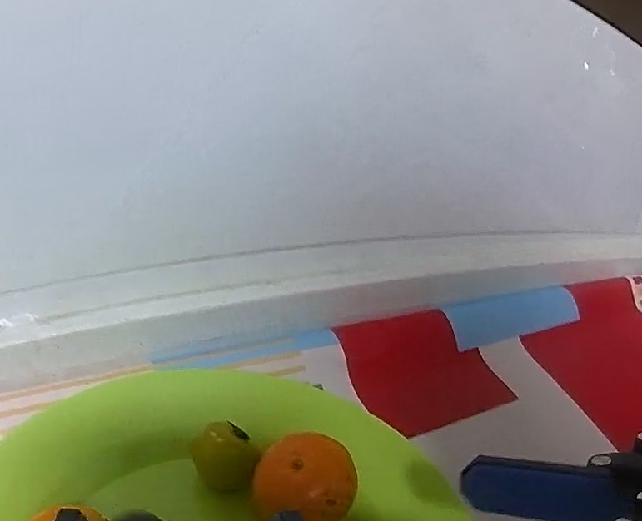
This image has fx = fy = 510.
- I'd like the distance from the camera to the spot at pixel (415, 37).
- 9.9 in.
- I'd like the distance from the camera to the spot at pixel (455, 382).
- 11.5 in.
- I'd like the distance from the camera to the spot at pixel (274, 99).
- 9.1 in.
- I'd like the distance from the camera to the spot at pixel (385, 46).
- 9.7 in.
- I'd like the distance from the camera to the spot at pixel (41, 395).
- 8.0 in.
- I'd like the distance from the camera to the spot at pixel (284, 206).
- 10.3 in.
